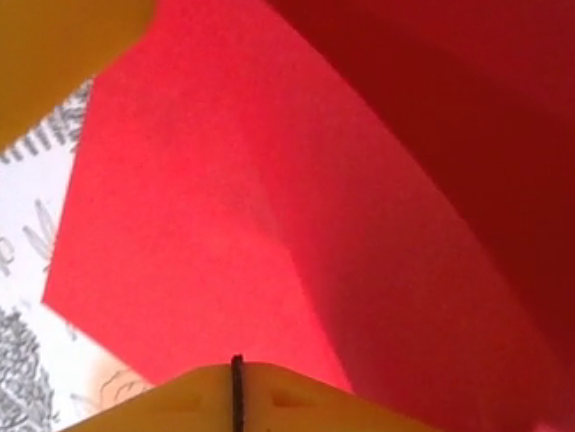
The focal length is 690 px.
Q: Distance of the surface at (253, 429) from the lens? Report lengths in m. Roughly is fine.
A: 0.07 m, roughly.
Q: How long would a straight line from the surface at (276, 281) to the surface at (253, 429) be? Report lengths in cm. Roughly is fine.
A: Best guess: 5 cm.
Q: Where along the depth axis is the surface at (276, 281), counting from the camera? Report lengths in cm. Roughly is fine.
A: Somewhere near 12 cm.
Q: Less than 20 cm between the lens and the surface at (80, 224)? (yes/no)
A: yes
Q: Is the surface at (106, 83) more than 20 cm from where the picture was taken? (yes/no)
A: no
